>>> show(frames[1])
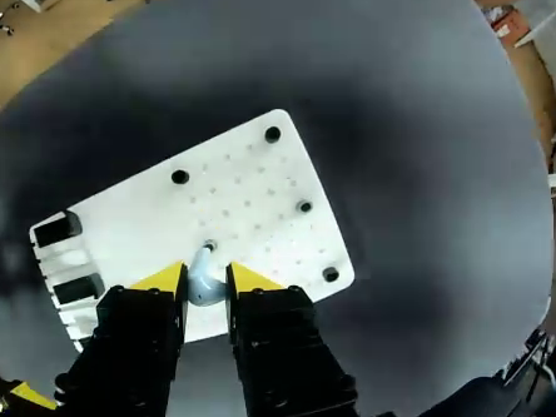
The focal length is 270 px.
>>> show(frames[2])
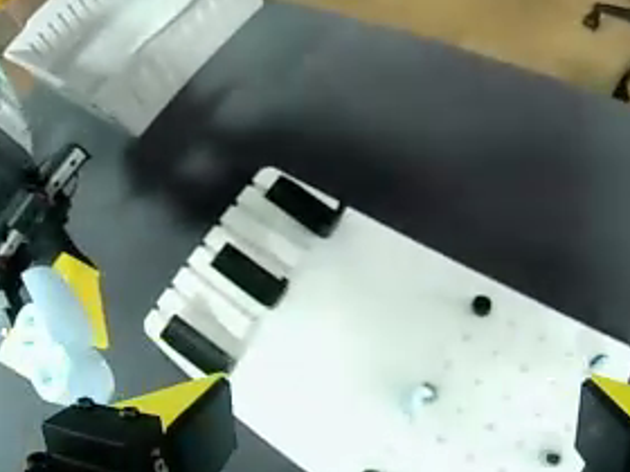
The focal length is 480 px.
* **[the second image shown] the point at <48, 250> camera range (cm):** 21.3
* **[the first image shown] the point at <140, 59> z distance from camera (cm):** 20.2
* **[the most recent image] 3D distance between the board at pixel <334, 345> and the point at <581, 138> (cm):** 23.0
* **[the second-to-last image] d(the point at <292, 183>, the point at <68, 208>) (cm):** 21.4
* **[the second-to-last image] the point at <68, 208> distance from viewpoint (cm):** 20.0
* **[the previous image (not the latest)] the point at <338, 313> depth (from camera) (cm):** 22.3
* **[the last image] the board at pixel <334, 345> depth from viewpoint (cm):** 28.9
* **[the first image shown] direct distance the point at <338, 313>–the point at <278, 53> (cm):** 23.8
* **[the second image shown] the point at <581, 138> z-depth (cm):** 30.5
